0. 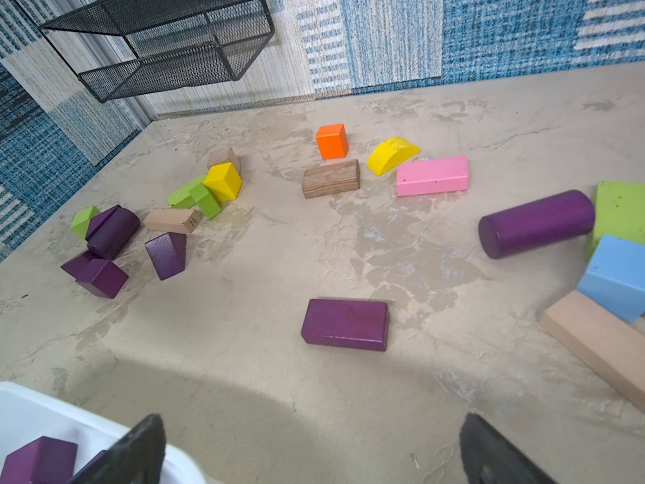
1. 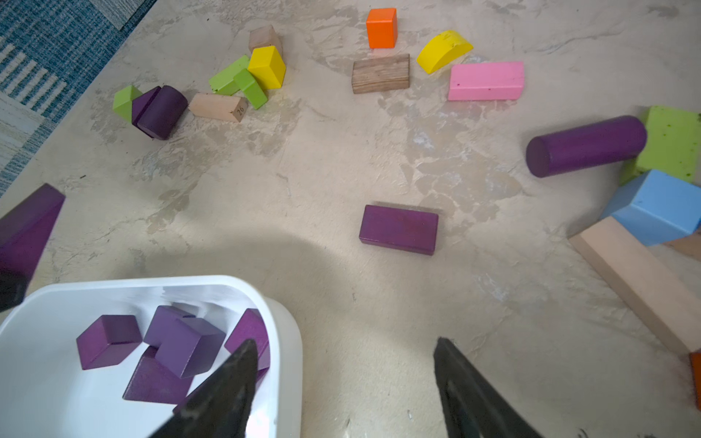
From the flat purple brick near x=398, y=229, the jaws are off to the left as seen in the photo.
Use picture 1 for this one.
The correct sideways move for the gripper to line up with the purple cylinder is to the right.
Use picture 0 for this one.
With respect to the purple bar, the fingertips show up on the left side of the frame.
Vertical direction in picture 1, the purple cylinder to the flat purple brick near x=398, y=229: down.
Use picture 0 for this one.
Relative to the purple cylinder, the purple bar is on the left in the image.
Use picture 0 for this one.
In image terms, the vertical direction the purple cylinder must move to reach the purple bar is down.
